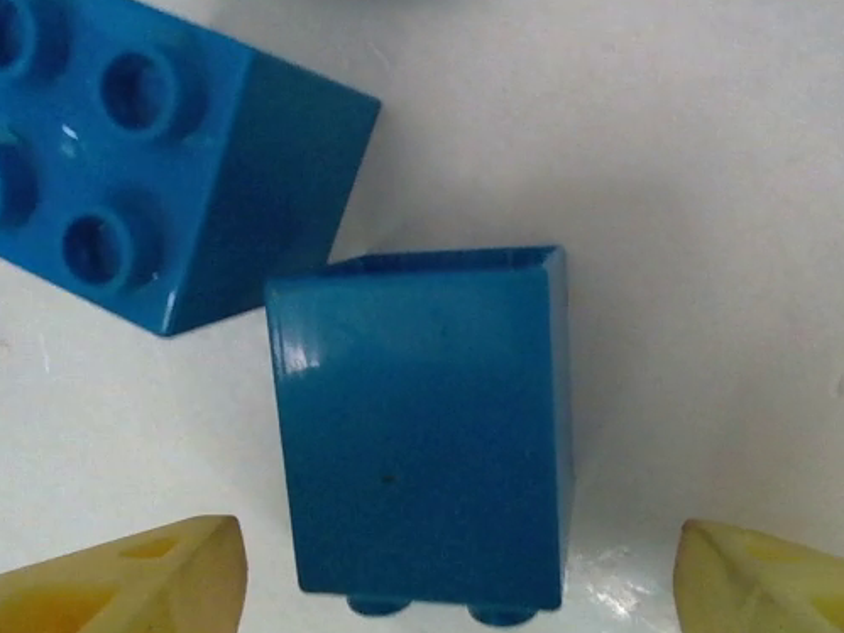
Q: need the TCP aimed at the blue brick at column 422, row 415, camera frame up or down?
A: Up.
